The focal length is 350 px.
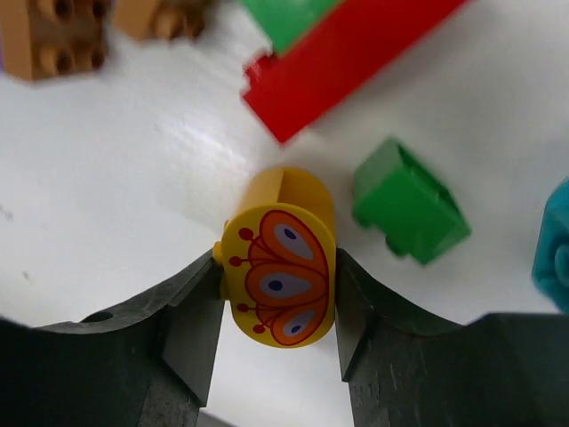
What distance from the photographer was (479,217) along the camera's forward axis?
0.133m

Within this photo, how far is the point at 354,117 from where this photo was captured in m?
0.124

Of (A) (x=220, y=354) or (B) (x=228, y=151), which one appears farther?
(A) (x=220, y=354)

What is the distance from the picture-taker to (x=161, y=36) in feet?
0.313

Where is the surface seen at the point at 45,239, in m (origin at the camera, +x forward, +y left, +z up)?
(0.176, 0.126, -0.015)

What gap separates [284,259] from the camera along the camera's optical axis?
0.379 ft

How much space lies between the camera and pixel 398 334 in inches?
2.37

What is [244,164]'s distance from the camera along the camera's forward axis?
0.455ft

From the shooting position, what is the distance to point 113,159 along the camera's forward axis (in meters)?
0.148

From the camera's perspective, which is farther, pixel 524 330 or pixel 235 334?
pixel 235 334

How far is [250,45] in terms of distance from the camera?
0.387 feet

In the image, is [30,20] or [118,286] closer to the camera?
[30,20]

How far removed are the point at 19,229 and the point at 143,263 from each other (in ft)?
0.222

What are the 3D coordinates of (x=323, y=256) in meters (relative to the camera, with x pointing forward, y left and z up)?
(0.114, -0.010, -0.015)

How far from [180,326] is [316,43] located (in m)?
0.078

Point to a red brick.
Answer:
(347,62)

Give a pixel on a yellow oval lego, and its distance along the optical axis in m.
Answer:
[280,271], 0.118 m

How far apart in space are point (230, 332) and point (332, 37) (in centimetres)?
15.2

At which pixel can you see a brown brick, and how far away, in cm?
(53, 40), 10.4 cm
